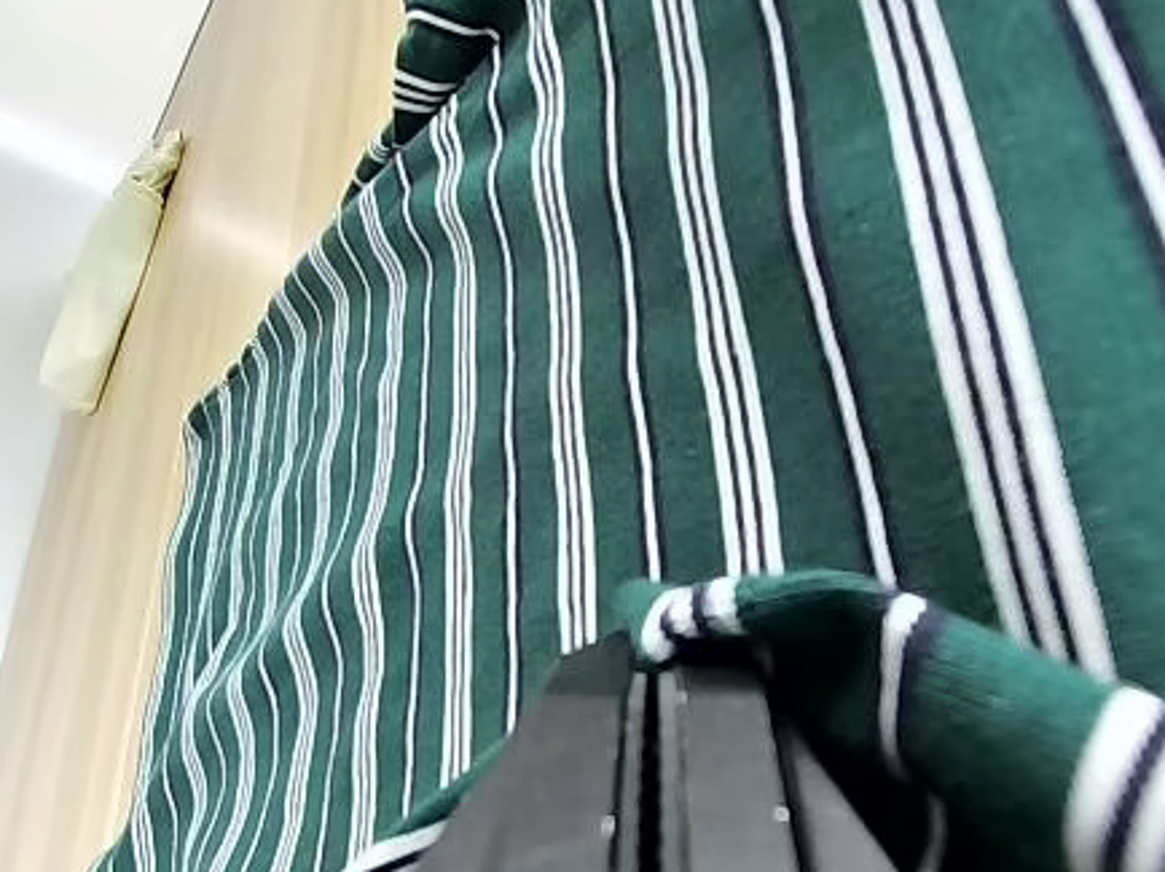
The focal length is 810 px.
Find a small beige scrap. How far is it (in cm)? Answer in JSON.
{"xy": [106, 275], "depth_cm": 61.3}
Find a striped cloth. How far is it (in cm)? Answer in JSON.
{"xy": [983, 234], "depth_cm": 10.1}
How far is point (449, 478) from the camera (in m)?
0.186
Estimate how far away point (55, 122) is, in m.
0.808
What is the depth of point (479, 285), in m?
0.197
